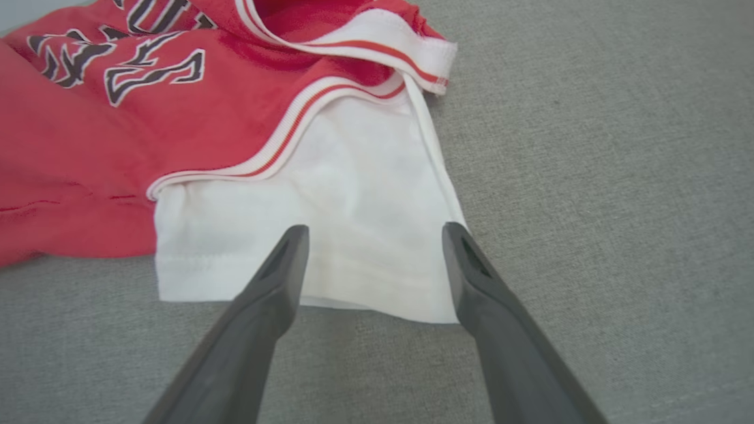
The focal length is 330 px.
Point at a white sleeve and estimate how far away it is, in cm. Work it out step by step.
Location: (333, 194)
Edge pixels: (176, 184), (459, 203)
Apparent size = √((459 − 176)² + (203 − 184)²) = 284 px
True size ≈ 11.6 cm
Depth = focal length × true size ÷ apparent size = 330 × 11.6 ÷ 284 = 13.5 cm
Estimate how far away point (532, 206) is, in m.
0.156
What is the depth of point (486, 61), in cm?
19.4
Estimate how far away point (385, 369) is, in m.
0.140
